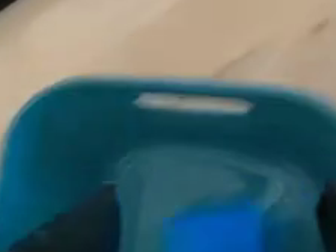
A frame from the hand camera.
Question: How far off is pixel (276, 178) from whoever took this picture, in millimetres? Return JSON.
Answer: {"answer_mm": 238}

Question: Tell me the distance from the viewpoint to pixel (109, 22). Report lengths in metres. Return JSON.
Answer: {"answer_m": 0.282}

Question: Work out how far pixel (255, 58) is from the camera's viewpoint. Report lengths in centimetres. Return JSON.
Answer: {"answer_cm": 25.4}

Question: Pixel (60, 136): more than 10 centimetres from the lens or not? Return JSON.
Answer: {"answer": true}

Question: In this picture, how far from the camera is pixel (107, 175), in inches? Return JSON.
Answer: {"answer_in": 9.9}

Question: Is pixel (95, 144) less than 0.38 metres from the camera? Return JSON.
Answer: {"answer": true}

